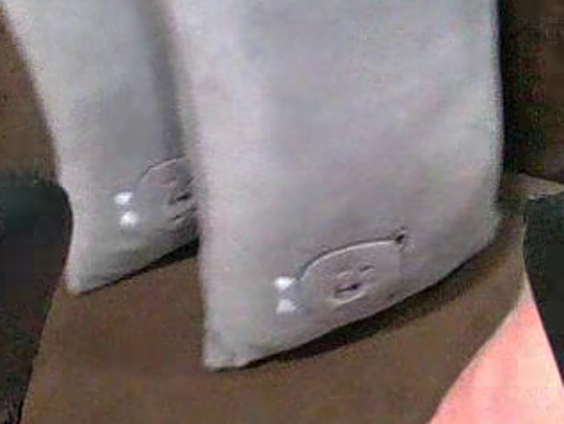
Input: How far does the point at (257,68) lie from the point of view of this shot?
Output: Approximately 422 millimetres.
Input: The point at (203,234) is how far from the camera?
Output: Approximately 501 millimetres.
Input: What's the as-the-crow-flies distance from the point at (203,234) to the point at (57,70)?
Output: Approximately 162 millimetres.
Input: how far away is the point at (148,211) from the point at (13,66)
Output: Approximately 164 millimetres.
Input: quick q: the point at (13,66) under 300 millimetres from the cam? Write 1 for yes and 0 for no.
Output: 0
Input: How far away from the viewer does the point at (100,378) sit?
Output: Approximately 546 millimetres.
Input: What's the distance to the point at (18,95) from the camera position?
Output: Approximately 586 millimetres.
Input: Along the viewing direction, how far away is the point at (148,211)?
Output: Approximately 570 millimetres.
